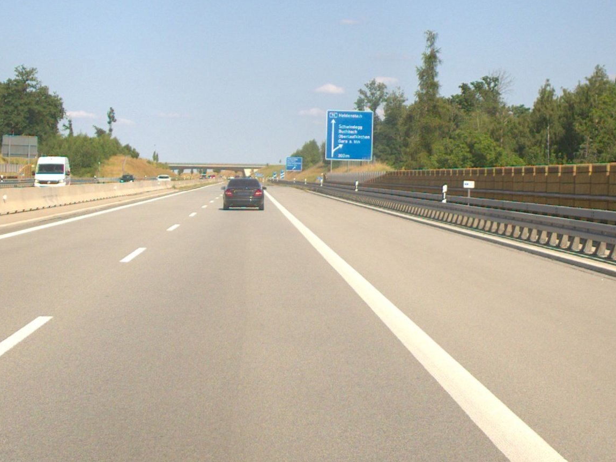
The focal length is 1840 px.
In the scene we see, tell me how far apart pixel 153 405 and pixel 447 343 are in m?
5.08

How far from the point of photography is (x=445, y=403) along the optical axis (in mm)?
12295

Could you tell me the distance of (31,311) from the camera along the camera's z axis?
63.9 feet

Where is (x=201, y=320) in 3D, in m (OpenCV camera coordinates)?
(-1.09, 0.91, 18.92)

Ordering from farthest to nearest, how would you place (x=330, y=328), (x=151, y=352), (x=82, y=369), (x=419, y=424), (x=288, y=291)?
(x=288, y=291) → (x=330, y=328) → (x=151, y=352) → (x=82, y=369) → (x=419, y=424)

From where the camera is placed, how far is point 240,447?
33.6ft

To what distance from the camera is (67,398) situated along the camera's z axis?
1234 centimetres

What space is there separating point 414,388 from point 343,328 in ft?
16.2

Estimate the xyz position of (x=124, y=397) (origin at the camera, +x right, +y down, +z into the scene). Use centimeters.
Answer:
(-124, 112, 1245)

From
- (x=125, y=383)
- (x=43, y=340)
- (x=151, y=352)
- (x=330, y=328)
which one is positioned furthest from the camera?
(x=330, y=328)

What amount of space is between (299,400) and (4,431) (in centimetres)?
235

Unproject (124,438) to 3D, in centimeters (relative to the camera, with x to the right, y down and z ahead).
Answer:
(-105, 118, 1052)

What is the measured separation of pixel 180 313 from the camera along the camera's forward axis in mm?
19680

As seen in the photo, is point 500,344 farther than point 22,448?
Yes

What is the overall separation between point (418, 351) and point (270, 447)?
222 inches

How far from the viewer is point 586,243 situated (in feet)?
118

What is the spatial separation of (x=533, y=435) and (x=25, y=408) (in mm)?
3280

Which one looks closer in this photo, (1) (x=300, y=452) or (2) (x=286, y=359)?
(1) (x=300, y=452)

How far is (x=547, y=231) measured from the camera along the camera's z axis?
136 feet

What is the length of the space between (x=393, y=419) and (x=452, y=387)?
180 cm

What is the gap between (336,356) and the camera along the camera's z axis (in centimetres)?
1545

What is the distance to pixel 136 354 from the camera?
15.4 meters

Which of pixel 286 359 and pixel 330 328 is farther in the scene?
pixel 330 328
